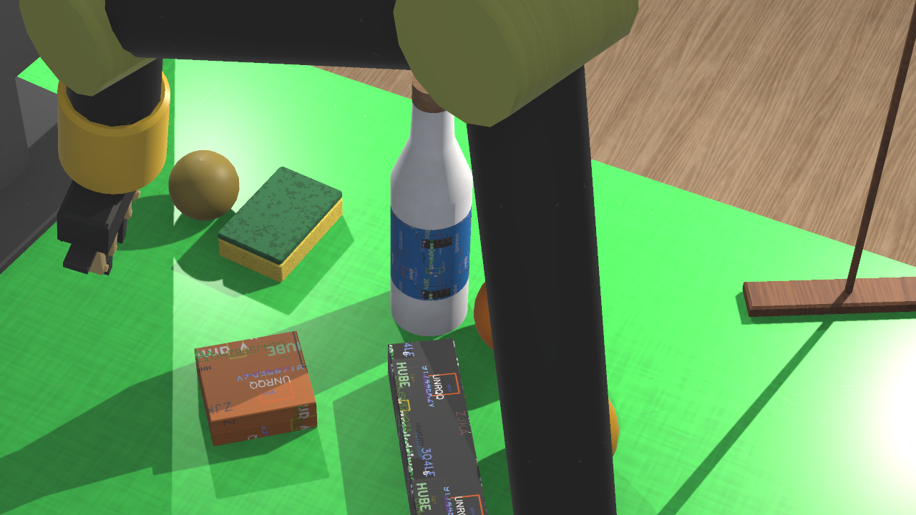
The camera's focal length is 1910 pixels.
camera depth of the spot at pixel (x=746, y=397) - 1.4 m
the bottle at pixel (x=430, y=223) depth (from camera) - 1.4 m
camera depth of the sponge at pixel (x=280, y=224) - 1.5 m
depth of the ball at pixel (x=203, y=185) - 1.5 m
the box at pixel (x=255, y=388) depth (from camera) - 1.4 m
the spot at pixel (x=485, y=373)/the spot at pixel (x=293, y=2) closer to camera - The spot at pixel (x=293, y=2)
more distant: the spot at pixel (x=182, y=182) or the spot at pixel (x=522, y=187) - The spot at pixel (x=182, y=182)
range the box at pixel (x=255, y=388) to the bottle at pixel (x=430, y=223) - 0.2 m
